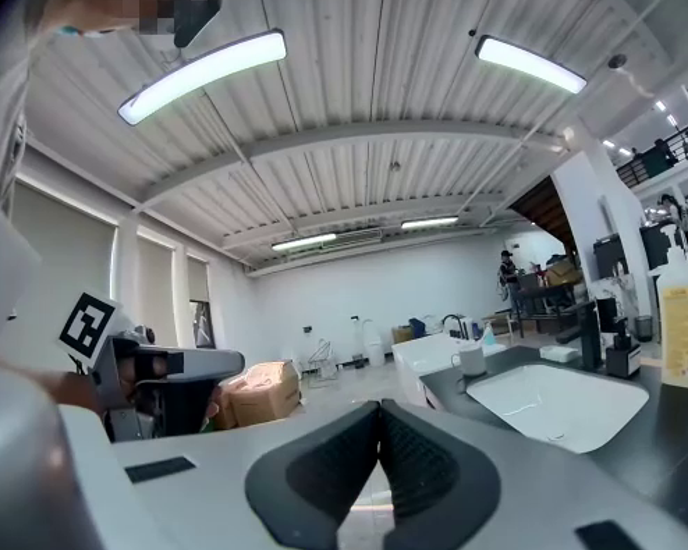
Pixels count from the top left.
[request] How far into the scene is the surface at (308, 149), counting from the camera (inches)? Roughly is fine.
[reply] 82 inches.
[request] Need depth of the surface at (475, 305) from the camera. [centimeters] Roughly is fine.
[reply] 439 centimeters.
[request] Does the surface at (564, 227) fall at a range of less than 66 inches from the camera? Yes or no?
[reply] No.
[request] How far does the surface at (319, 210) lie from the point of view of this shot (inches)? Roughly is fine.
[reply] 146 inches.
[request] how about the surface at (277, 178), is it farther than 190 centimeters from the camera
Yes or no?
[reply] Yes.
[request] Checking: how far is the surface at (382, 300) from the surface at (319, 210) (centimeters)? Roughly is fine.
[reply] 239 centimeters.
